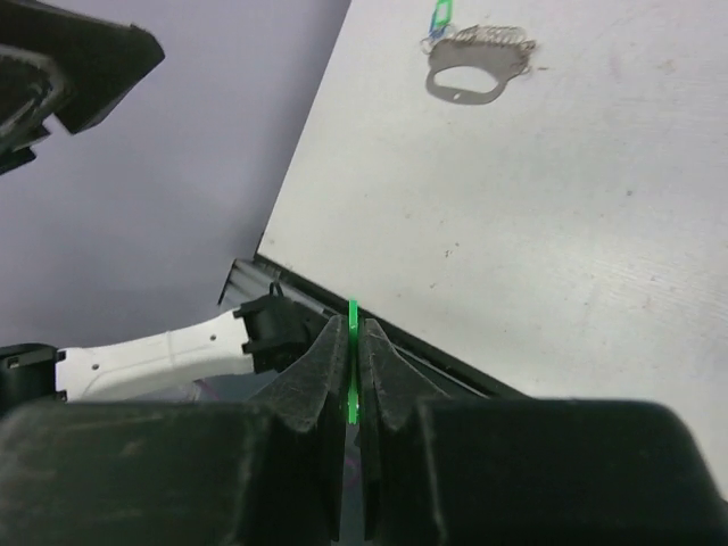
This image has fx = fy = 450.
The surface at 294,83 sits 781mm from the camera.
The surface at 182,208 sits 715mm from the camera.
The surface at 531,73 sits 518mm from the camera.
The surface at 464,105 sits 569mm from the camera.
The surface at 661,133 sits 419mm from the camera.
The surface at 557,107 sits 489mm from the camera.
